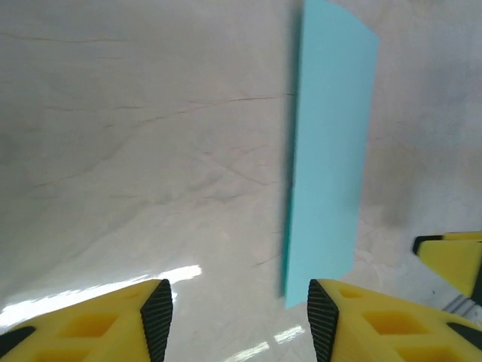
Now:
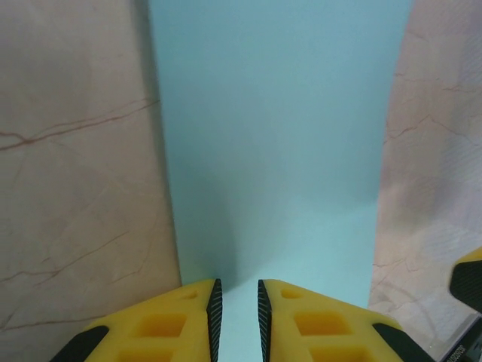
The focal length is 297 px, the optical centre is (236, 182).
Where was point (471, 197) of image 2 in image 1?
[421, 201]
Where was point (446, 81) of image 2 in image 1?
[398, 118]
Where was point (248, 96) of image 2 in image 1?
[311, 101]
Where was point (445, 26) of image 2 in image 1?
[395, 88]
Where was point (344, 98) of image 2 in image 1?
[347, 112]
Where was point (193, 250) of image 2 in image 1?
[285, 164]
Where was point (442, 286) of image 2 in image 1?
[407, 266]
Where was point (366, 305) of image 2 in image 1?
[357, 248]
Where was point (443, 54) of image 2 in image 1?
[395, 102]
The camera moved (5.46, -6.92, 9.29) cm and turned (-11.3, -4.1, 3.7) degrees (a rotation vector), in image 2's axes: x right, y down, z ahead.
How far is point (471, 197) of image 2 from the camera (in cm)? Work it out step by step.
In image 1: (421, 201)
Lens distortion: small
Corrected for the turn = (421, 201) rotated by (11.3, 4.1, -3.7) degrees = (453, 128)
Parallax in y = 128 - 197 = -69 px
Pixels from centre = 128 - 182 = -54 px
Depth = (focal length × move down - pixels from centre × move ahead) / parallax = (297 × (-6.92) - (-54) × 9.29) / (-69) = (-2055.24 - (-501.66)) / (-69) = -1553.58 / (-69) = 22.5 cm
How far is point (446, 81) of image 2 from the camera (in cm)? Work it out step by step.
In image 1: (398, 118)
Lens distortion: small
Corrected for the turn = (398, 118) rotated by (11.3, 4.1, -3.7) degrees = (433, 36)
Parallax in y = 36 - 81 = -45 px
Pixels from centre = 36 - 182 = -146 px
Depth = (focal length × move down - pixels from centre × move ahead) / parallax = (297 × (-6.92) - (-146) × 9.29) / (-45) = (-2055.24 - (-1356.34)) / (-45) = -698.9 / (-45) = 15.5 cm
